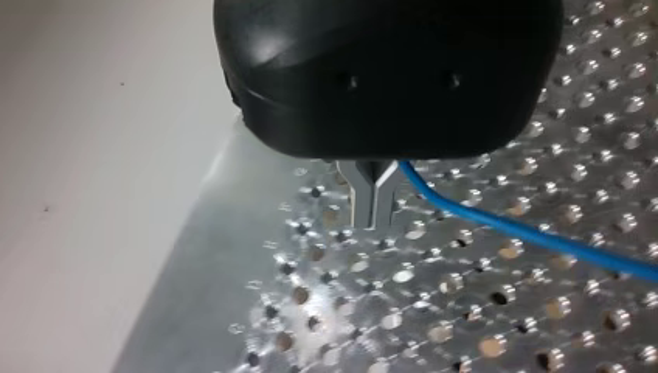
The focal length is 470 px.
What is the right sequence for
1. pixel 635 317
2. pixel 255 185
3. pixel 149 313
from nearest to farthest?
pixel 635 317 → pixel 149 313 → pixel 255 185

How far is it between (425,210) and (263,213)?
0.257 ft

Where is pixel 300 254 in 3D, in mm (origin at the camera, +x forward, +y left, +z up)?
(216, 16, -24)

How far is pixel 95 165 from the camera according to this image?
0.27 m

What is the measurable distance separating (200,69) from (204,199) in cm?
9.4

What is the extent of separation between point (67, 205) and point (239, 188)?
0.330 ft

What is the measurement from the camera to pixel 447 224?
20.8 centimetres

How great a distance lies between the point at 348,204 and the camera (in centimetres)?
22.3

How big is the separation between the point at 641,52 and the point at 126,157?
0.27 metres

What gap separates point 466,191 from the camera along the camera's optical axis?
0.699 ft

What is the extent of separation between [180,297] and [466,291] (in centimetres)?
12.8

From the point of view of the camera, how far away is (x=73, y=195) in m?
0.26

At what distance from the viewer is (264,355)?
19.8 centimetres

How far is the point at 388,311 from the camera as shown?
0.20 metres

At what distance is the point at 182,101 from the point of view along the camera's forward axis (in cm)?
27.9

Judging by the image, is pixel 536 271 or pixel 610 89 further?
pixel 610 89

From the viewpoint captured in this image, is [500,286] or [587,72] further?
[587,72]

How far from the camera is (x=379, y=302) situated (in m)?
0.20

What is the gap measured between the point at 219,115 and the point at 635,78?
21.1cm

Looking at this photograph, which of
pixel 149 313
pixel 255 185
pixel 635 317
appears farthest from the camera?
pixel 255 185

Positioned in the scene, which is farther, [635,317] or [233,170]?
[233,170]

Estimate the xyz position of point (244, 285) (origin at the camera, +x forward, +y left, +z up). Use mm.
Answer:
(215, 41, -38)

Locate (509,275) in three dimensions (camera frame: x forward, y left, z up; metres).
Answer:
(0.192, -0.071, -0.030)
